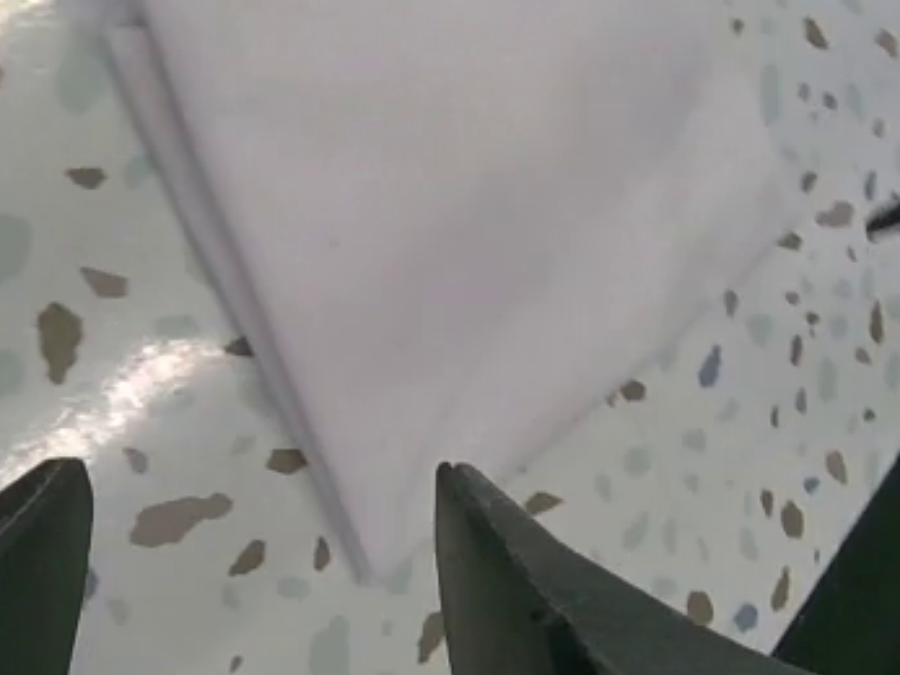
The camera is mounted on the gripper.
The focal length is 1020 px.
To reach the white cloth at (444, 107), the hand has to go right.
The white cloth lies at roughly 33.3 cm from the camera.
